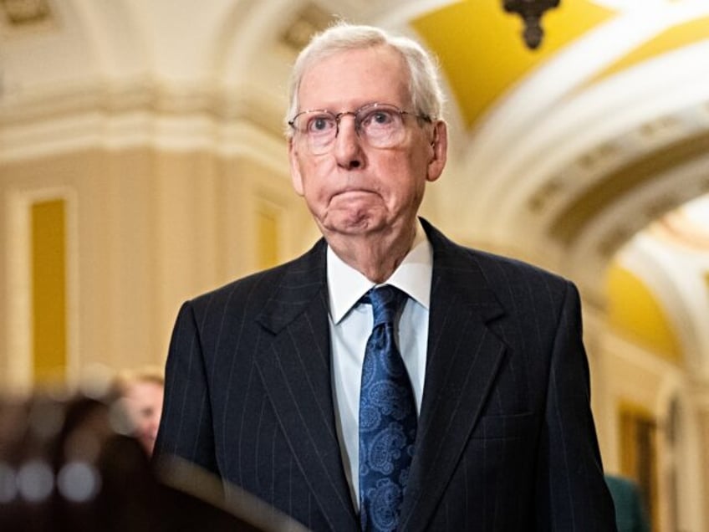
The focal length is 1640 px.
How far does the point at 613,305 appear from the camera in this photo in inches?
901

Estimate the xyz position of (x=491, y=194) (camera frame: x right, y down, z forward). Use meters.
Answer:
(1.28, -0.67, 15.27)

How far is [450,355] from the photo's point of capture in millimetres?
2561

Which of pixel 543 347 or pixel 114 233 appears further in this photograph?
pixel 114 233

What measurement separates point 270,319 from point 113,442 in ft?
5.98

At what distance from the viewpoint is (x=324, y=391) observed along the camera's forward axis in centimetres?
252

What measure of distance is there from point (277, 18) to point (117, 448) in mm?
10415

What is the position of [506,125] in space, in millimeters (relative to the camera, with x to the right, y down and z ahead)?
(1367, -1261, 14742)

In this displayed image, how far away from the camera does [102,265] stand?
10.4m

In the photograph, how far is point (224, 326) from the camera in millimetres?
2672

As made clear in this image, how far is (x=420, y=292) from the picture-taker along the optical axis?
2686 millimetres

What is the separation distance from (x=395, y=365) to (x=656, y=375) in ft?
76.3

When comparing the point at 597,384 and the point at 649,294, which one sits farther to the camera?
the point at 649,294

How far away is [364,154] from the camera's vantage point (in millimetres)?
2625

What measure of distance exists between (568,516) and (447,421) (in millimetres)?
249

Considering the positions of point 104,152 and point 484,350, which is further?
point 104,152

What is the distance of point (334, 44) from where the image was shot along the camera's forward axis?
2621mm

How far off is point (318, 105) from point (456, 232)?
12620 mm

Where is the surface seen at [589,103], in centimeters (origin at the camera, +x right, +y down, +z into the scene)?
(210, -145, 1462)

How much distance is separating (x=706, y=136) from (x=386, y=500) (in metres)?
13.9

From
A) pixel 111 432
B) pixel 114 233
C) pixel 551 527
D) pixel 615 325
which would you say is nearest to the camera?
pixel 111 432

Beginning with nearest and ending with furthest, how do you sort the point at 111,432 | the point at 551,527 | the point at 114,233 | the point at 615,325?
the point at 111,432 → the point at 551,527 → the point at 114,233 → the point at 615,325

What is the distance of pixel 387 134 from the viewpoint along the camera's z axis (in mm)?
2629
